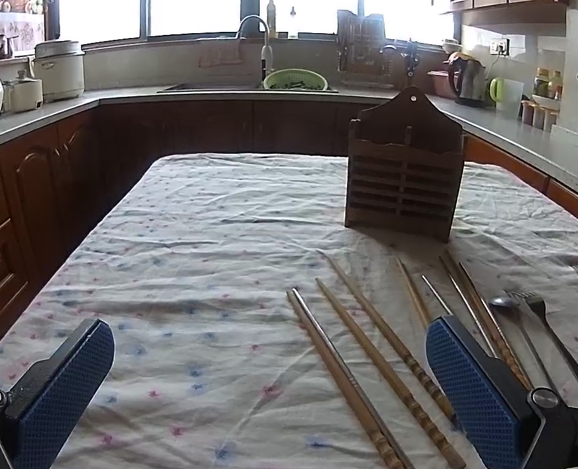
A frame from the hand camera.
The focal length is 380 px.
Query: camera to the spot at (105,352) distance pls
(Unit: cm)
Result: The depth is 9.9 cm.
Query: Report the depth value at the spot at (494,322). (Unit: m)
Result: 0.319 m, roughly.
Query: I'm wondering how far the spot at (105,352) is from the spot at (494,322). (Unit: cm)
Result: Roughly 33.7 cm.
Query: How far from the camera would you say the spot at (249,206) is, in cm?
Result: It's about 54.4 cm away.
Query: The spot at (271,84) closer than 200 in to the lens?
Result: Yes
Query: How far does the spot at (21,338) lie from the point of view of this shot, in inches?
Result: 10.5 in from the camera.
